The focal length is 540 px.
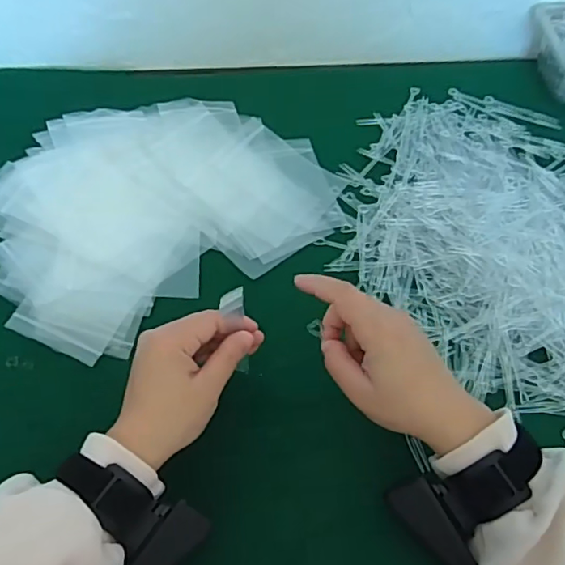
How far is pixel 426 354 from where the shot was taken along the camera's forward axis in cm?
36.5

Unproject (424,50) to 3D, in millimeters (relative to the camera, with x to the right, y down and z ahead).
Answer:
(169, -268, 713)

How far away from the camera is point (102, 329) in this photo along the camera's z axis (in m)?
0.448

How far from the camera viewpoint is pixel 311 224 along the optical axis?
544mm

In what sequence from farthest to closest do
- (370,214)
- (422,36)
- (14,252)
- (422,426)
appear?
(422,36)
(370,214)
(14,252)
(422,426)

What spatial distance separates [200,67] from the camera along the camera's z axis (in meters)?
0.695

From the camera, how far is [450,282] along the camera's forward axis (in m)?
0.498

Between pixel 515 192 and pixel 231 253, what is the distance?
27.2cm

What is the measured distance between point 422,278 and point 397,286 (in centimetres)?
2.5

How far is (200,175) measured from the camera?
0.547 m

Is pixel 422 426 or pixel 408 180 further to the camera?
pixel 408 180

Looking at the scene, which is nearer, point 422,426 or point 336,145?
point 422,426

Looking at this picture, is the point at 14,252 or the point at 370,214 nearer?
the point at 14,252

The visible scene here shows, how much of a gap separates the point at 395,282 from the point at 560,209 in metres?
0.170

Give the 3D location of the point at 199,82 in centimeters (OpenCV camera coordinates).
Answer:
(-10.3, -24.0, 72.4)

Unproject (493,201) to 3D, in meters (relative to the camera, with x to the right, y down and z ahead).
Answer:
(0.195, -0.071, 0.527)

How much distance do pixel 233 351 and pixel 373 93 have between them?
0.419 m

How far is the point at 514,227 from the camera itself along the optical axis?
1.673ft

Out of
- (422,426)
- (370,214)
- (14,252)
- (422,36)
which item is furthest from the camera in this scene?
(422,36)

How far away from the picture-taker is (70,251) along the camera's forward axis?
1.591 feet

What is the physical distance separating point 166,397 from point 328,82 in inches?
19.29

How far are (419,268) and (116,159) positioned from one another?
301mm

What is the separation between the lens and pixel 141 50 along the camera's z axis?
26.83 inches
